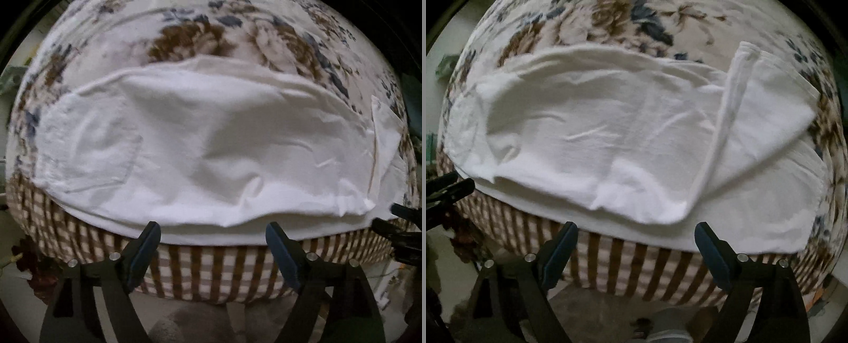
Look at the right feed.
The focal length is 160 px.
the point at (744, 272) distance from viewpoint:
57 millimetres
